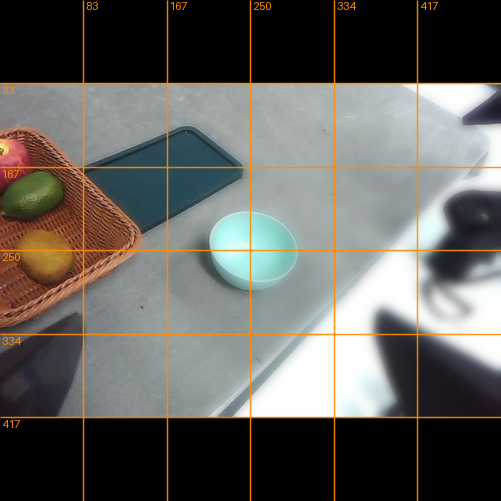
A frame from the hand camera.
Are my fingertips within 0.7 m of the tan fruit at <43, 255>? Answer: Yes.
